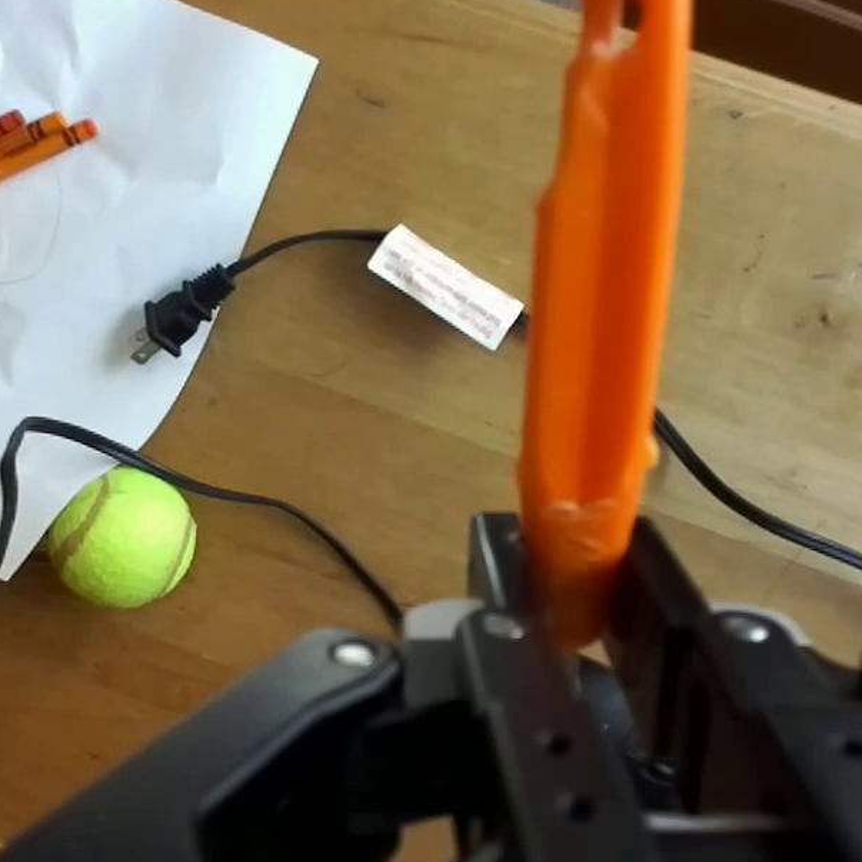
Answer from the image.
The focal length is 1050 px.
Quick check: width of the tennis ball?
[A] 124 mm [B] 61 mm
B
